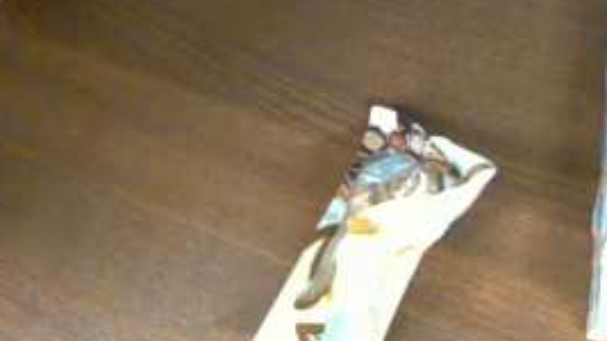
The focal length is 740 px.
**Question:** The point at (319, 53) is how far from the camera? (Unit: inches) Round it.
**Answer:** roughly 23 inches

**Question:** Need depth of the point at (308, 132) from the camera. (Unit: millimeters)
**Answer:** roughly 572 millimeters

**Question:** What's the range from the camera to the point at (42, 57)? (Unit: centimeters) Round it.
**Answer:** roughly 66 centimeters

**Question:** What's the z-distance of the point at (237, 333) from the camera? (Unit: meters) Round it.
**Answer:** roughly 0.53 meters

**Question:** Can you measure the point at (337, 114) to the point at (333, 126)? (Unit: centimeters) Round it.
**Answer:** roughly 1 centimeter

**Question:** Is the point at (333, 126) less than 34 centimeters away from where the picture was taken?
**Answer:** no

